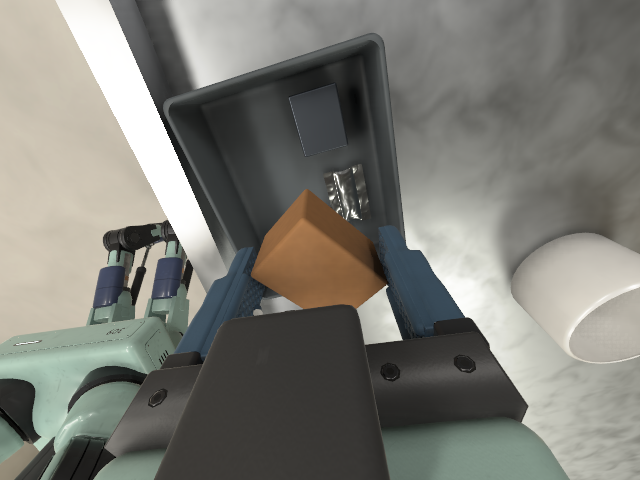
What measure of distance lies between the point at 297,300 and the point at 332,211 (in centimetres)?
5.7

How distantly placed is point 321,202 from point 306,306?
0.062 meters

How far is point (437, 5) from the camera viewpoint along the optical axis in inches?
8.92

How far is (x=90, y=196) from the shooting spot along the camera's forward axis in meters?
1.197

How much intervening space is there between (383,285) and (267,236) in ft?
0.249

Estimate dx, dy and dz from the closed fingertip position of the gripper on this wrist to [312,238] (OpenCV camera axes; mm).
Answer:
(-3, -11, -37)

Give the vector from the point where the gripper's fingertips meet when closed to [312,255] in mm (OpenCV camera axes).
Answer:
(-3, -2, -32)

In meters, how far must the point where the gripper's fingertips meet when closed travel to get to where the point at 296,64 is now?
0.146

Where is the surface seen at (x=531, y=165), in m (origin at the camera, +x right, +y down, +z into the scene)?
(0.248, -0.087, 0.297)

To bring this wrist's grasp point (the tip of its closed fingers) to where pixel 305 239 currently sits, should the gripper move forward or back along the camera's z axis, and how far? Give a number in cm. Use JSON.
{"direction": "back", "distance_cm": 3.7}

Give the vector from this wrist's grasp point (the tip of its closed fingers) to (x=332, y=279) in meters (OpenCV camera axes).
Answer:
(0.007, 0.011, -0.025)

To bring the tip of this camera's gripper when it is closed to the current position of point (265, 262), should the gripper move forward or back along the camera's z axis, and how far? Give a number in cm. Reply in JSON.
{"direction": "back", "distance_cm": 3.0}

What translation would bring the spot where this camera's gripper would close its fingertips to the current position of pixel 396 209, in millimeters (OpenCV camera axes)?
(77, -40, 95)

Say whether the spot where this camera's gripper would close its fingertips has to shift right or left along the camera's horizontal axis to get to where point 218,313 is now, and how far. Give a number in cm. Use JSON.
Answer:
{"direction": "left", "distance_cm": 4.2}

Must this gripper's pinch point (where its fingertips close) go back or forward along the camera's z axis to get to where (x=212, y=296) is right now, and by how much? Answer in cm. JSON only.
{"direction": "back", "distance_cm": 4.1}

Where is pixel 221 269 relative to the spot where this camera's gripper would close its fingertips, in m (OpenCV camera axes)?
(-0.123, 0.027, 0.161)

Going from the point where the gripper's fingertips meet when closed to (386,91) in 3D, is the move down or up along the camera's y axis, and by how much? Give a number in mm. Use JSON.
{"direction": "up", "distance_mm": 126}

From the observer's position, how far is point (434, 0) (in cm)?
22.5

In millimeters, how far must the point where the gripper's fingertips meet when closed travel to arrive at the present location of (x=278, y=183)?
169

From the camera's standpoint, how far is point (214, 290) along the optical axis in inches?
4.73
